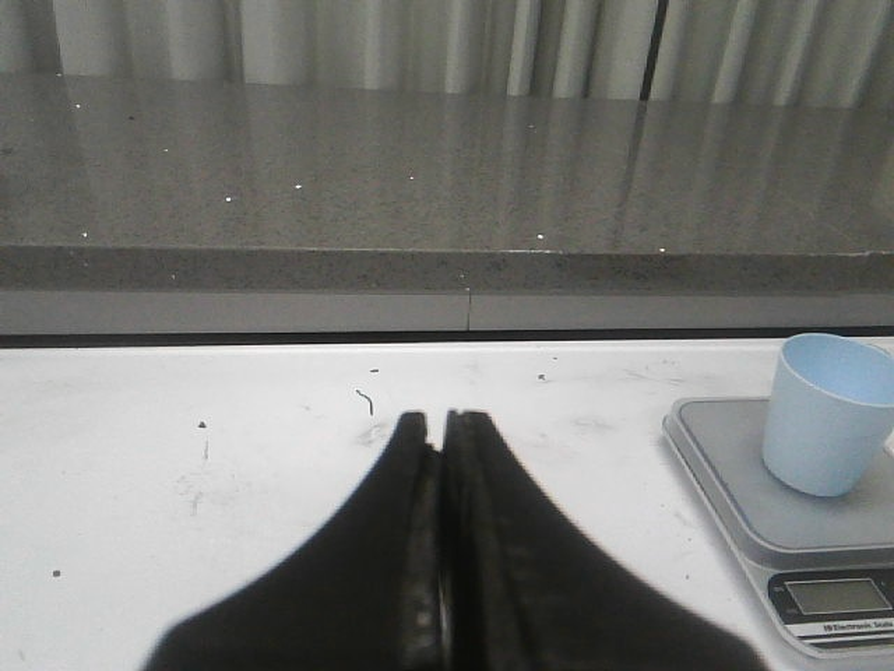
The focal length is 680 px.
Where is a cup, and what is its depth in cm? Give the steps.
Location: (830, 415)
Endpoints: (815, 493), (846, 339)
Apparent size = √((846 - 815)² + (493 - 339)²) = 157 px
Physical size ≈ 10.0 cm
Depth = focal length × physical size / apparent size = 680 × 10.0 / 157 = 43.3 cm
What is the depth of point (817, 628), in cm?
37.0
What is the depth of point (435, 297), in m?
0.616
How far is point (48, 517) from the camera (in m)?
0.430
